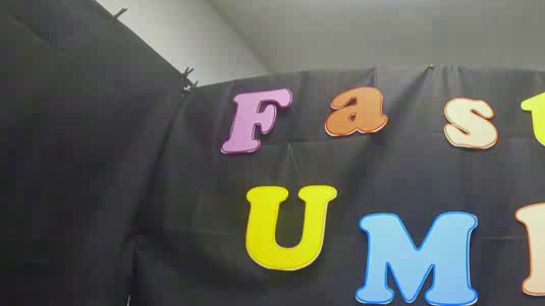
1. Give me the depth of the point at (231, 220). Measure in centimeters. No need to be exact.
Around 102 cm.
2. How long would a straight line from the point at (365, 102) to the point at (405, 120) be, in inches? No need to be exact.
Close to 7 in.
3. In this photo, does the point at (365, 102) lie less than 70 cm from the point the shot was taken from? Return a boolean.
False
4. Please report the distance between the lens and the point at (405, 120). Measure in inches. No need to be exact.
40 in from the camera.
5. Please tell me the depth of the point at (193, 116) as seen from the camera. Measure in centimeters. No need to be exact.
I'd estimate 135 cm.
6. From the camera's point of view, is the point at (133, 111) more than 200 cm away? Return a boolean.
False
